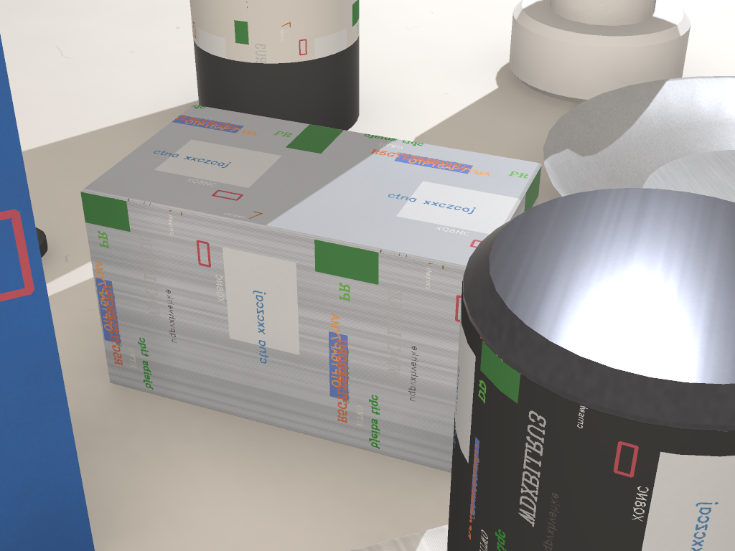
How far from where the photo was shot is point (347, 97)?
0.501 metres

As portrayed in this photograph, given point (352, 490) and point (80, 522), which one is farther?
point (352, 490)

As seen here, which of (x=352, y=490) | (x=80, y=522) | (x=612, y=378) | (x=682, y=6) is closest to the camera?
(x=612, y=378)

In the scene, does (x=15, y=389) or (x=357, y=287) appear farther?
(x=357, y=287)

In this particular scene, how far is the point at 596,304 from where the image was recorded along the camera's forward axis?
168mm

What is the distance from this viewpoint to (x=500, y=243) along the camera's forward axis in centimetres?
18.3

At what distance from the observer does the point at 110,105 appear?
0.534 m

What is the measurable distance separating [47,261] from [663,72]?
30.3 cm

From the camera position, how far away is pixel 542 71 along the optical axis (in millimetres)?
536

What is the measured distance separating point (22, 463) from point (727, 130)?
1.153 feet

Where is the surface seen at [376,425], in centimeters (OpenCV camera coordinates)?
(0.3, 4.3, 31.4)

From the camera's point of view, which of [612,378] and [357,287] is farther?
[357,287]

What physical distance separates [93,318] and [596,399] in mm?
258

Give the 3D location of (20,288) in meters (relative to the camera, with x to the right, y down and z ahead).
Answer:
(-0.075, 0.003, 0.238)

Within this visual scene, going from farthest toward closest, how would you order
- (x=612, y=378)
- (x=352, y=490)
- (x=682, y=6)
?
(x=682, y=6), (x=352, y=490), (x=612, y=378)

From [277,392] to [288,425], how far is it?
12 mm

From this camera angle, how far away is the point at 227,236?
299mm

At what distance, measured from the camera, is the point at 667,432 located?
5.98 inches

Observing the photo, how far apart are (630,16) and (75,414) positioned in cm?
33.4

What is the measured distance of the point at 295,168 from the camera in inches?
12.69

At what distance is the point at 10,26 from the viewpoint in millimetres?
628

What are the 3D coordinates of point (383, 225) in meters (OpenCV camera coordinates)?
(0.004, -0.013, 0.294)

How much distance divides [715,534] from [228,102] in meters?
0.365
